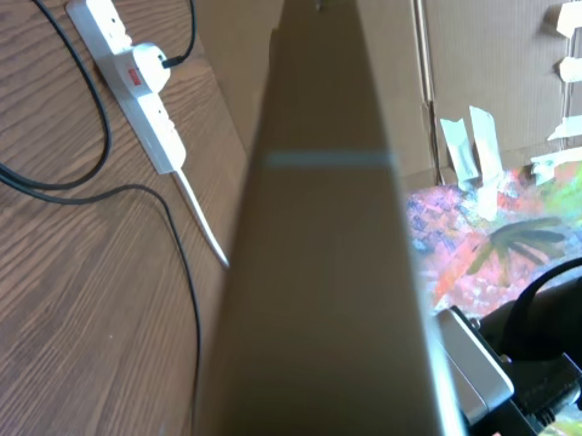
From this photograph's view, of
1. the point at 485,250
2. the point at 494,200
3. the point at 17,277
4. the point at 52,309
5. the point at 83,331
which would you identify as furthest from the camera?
the point at 485,250

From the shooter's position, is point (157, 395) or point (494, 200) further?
point (494, 200)

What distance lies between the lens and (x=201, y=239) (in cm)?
60.2

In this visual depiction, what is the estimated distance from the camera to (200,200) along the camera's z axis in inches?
24.90

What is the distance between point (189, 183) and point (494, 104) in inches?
27.70

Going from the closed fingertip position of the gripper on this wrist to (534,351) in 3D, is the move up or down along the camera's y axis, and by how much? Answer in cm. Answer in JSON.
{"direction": "down", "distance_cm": 4.2}

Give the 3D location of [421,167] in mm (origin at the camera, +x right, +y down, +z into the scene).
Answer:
(328, -126, 962)

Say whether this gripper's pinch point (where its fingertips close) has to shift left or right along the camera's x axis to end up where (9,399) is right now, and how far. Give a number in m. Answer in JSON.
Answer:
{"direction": "left", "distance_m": 0.190}

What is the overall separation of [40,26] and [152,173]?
0.185 meters

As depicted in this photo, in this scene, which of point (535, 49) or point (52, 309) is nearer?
point (52, 309)

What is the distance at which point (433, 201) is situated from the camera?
101.7cm

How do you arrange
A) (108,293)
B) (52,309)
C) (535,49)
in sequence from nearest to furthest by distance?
(52,309) → (108,293) → (535,49)

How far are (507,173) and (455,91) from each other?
27.6 cm

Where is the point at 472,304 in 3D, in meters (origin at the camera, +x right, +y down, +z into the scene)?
(0.590, 0.282, 1.227)

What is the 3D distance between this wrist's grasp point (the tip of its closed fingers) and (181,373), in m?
0.421

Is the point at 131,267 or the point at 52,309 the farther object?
the point at 131,267

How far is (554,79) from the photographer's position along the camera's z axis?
829 millimetres

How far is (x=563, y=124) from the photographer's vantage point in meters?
0.887

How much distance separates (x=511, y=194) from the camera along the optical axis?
3.271ft

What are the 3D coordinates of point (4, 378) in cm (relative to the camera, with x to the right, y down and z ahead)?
(-18.5, 10.5, 27.3)

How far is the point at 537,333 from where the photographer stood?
206mm

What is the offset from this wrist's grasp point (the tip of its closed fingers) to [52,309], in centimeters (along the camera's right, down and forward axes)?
(-19.1, 3.7, 22.7)

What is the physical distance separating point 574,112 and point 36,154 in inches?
41.13

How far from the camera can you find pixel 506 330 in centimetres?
23.3

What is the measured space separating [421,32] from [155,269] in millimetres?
693

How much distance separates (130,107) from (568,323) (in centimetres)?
47.1

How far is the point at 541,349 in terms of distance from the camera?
204 millimetres
